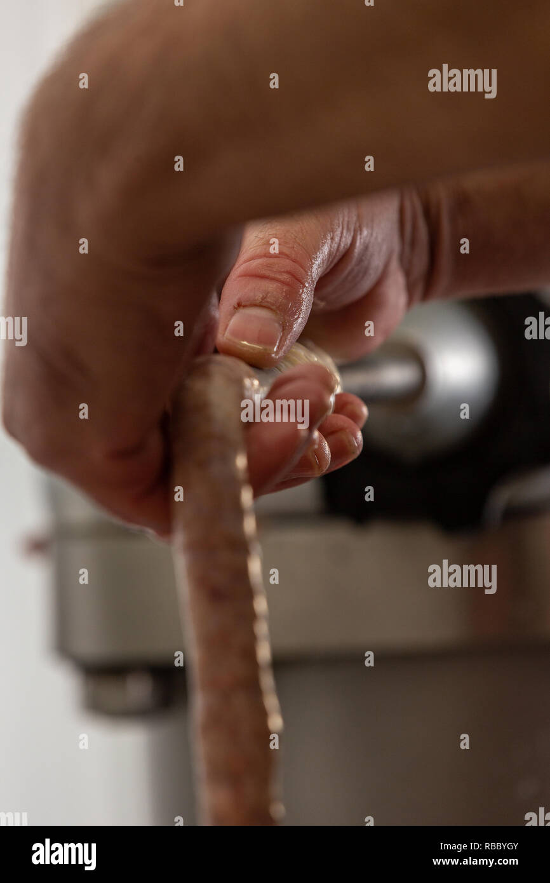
Planning a pinch grasp on the pale sausage link at (224, 599): how wide is it?
roughly 0.028 m
Checking: how far is the pale sausage link at (224, 599) from my camera right now?
roughly 0.478 m
